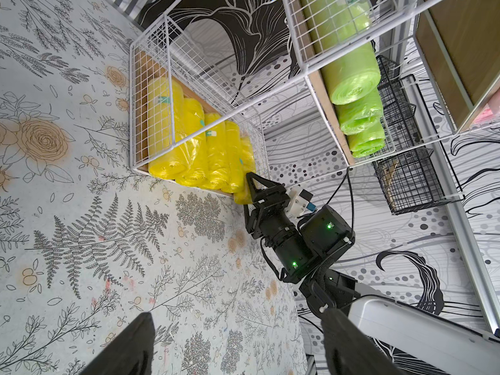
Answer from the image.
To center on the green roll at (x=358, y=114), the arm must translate right.
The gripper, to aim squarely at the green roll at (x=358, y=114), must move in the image up.
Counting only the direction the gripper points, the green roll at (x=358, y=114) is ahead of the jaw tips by 7.9 inches.
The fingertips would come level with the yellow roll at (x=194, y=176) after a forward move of 9.9 inches.
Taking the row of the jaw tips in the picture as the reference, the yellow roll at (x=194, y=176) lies above it.
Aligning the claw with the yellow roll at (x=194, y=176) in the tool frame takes 2.5 inches left and 1.5 inches down.
